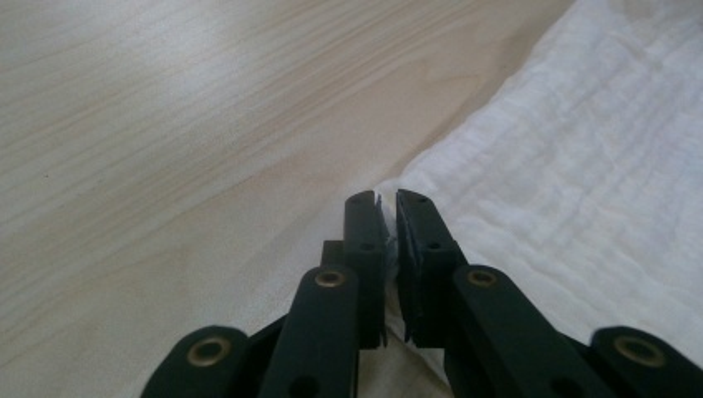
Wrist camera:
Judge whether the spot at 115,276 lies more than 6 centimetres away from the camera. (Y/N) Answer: Y
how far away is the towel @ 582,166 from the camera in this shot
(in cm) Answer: That's 12.7 centimetres.
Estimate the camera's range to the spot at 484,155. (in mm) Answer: 121 millimetres, roughly.
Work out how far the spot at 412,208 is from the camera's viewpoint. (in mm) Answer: I'd say 92 millimetres.
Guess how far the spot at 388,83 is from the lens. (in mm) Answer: Approximately 157 millimetres.
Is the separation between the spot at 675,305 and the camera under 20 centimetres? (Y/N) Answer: Y
